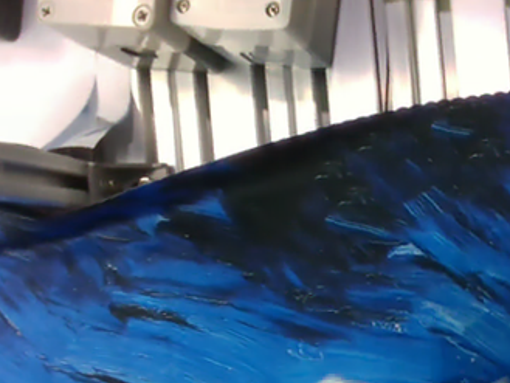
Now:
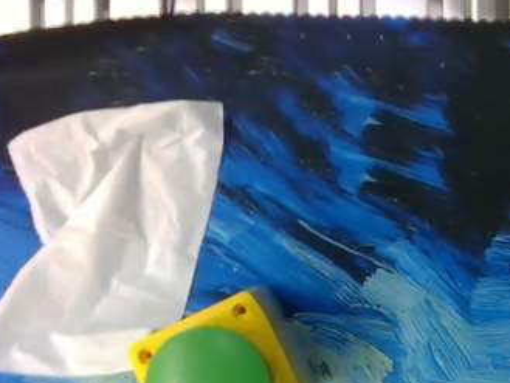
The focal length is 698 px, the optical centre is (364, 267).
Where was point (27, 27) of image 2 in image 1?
[256, 141]
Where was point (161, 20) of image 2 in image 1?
[381, 118]
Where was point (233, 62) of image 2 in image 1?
[453, 149]
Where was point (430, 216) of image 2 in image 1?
out of view
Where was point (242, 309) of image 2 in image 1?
out of view
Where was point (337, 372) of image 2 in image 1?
out of view
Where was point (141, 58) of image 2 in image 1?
[363, 156]
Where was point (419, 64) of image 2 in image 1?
out of view
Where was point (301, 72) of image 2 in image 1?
out of view
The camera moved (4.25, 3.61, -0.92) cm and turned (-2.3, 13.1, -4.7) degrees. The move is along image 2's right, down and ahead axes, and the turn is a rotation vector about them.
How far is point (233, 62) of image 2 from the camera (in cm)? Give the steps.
Match in image 1: (453, 149)
Lens distortion: small
With the camera's turn undone = (453, 149) rotated by (2.3, -13.1, 4.7) degrees = (303, 122)
Disparity in x = 303 − 233 = 70 px
Pixels from centre = 303 − 364 = -61 px
Depth = (focal length × move right − pixels from centre × move ahead) ÷ disparity = (698 × 4.25 − (-61) × (-0.92)) ÷ 70 = (2966.5 − 56.12) ÷ 70 = 2910.38 ÷ 70 = 41.6 cm
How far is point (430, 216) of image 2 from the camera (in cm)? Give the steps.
Match in image 1: out of view, so can't triangulate
Depth by eye ≈ 41.0 cm
